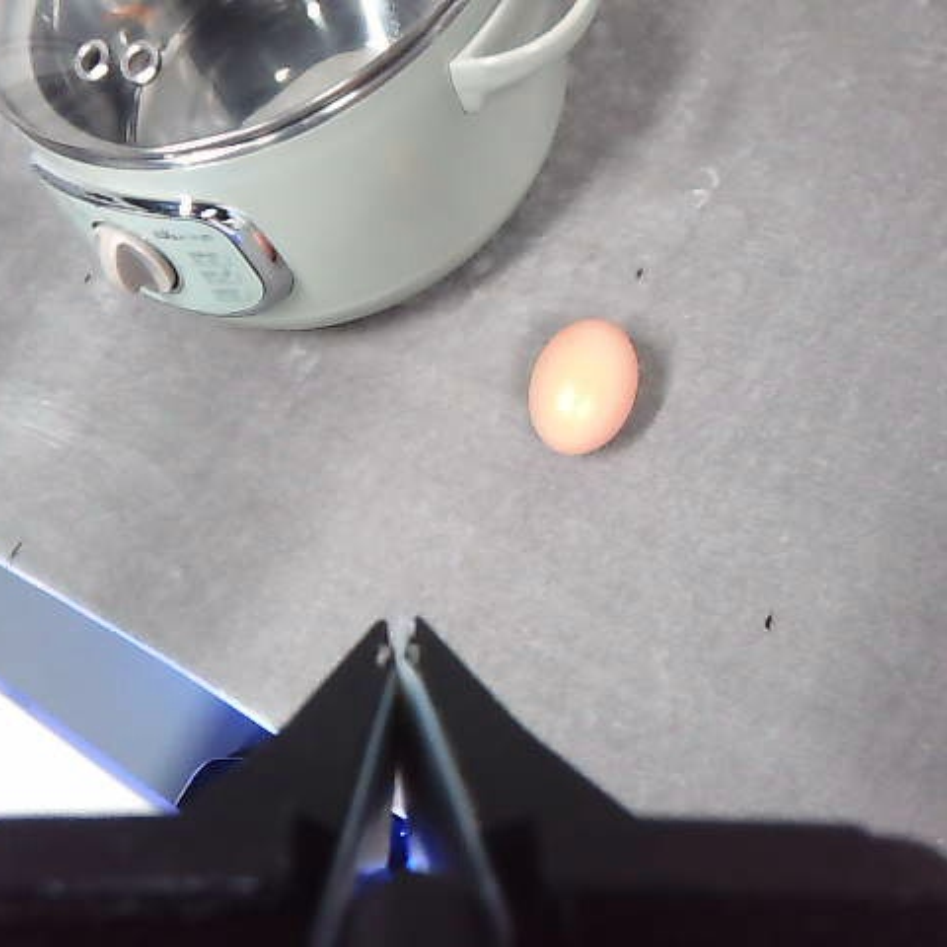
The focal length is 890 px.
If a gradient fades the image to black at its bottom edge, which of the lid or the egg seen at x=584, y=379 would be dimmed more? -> the egg
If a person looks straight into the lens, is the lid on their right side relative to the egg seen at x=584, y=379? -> yes
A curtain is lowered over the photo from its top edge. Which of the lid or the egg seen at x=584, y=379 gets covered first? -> the lid
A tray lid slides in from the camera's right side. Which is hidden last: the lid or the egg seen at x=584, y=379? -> the lid
